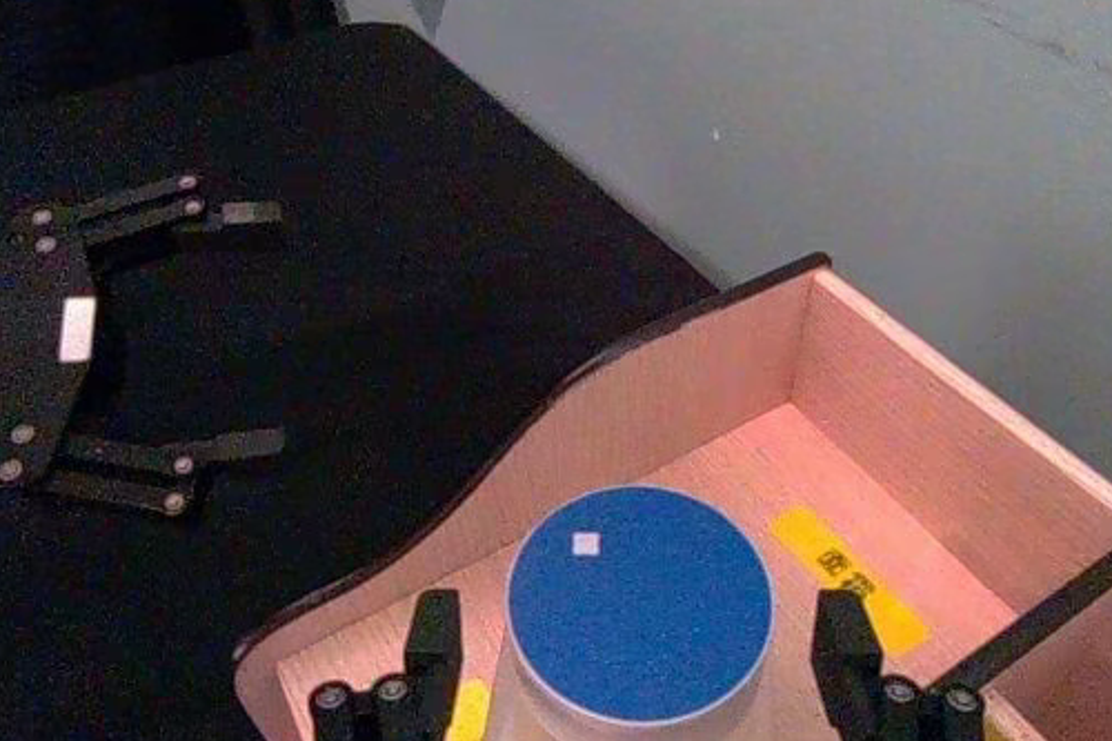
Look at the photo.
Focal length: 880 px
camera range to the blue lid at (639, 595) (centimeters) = 17
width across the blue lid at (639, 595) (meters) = 0.05
